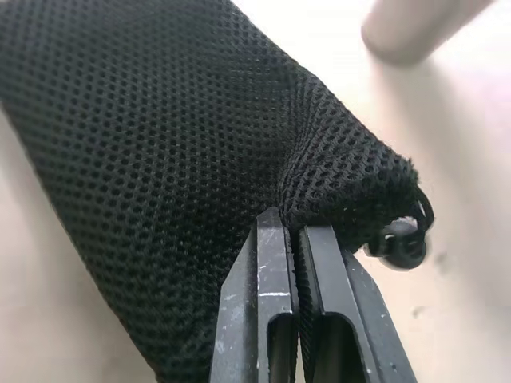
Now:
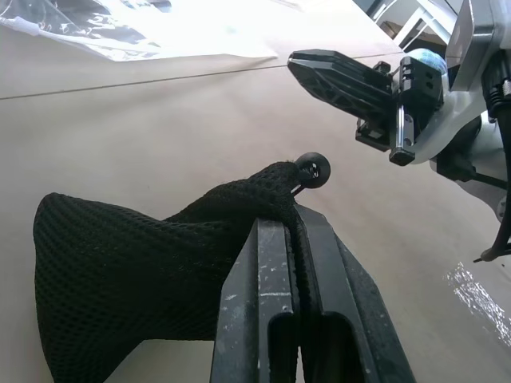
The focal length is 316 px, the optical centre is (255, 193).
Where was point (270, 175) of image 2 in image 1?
on the gripper
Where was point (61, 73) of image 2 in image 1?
out of view
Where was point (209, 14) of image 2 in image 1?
out of view
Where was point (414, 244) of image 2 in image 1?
out of view
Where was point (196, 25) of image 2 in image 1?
out of view
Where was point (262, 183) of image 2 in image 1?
on the gripper
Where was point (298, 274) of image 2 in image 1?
on the gripper
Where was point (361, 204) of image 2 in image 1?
out of view
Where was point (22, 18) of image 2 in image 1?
out of view
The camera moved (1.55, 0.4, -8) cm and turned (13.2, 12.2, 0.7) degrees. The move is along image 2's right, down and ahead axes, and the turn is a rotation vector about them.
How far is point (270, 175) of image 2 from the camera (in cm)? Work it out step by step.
Same point in image 1: it moves with the camera, so can't triangulate
Estimated depth ≈ 9.5 cm
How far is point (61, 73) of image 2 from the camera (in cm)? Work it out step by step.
Same point in image 1: out of view, so can't triangulate
Estimated depth ≈ 22.8 cm
